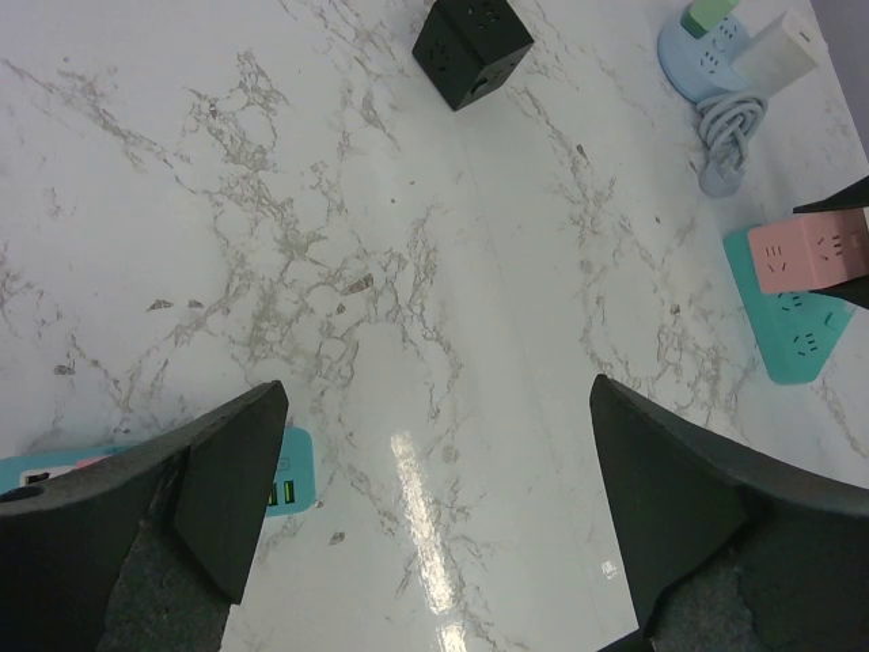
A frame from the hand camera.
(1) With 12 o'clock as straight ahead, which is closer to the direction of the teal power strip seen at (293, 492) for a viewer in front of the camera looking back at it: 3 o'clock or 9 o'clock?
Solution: 3 o'clock
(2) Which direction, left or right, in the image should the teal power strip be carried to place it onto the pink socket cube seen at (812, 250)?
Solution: right
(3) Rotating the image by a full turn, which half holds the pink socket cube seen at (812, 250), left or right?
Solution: right
